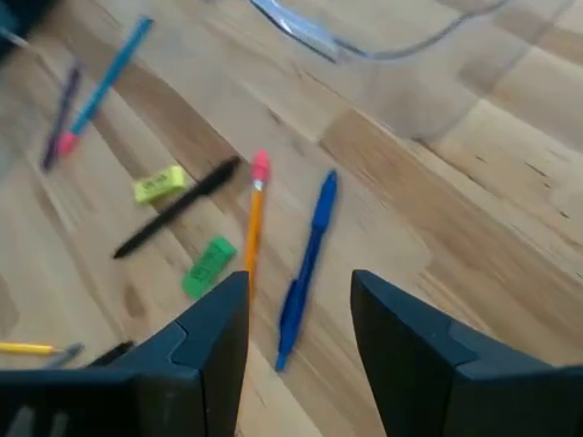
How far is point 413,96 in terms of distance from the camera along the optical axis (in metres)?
0.277

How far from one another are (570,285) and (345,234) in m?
0.126

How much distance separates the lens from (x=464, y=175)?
0.251 m

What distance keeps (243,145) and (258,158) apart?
2.4 cm

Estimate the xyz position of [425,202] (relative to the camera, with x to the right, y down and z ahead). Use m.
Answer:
(0.085, -0.010, 0.255)

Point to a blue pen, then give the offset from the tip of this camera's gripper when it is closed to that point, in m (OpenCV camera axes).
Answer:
[304,273], offset (0.005, 0.019, 0.159)

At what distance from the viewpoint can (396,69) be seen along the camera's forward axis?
0.942 feet

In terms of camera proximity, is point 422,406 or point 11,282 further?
point 11,282

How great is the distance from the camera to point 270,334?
0.270 meters

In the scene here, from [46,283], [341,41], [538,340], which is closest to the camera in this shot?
[538,340]

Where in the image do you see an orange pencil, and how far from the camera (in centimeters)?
(254, 231), 29.3 centimeters

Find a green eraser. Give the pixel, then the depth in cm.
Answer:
[208,264], 30.1 cm

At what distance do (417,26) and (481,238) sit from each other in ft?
0.530

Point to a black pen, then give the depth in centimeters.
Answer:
[175,209], 32.6 centimeters

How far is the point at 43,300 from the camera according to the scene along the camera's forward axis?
36.5cm

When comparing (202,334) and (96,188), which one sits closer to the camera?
(202,334)

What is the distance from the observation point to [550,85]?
0.245 m

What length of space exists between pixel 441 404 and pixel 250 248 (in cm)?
23.3

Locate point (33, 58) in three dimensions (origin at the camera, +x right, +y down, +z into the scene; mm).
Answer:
(-337, -209, 487)

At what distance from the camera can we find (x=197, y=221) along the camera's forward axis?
31.9cm

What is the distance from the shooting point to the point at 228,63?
351 mm

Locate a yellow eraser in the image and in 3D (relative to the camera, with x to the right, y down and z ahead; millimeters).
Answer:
(159, 183), at (-117, -31, 340)
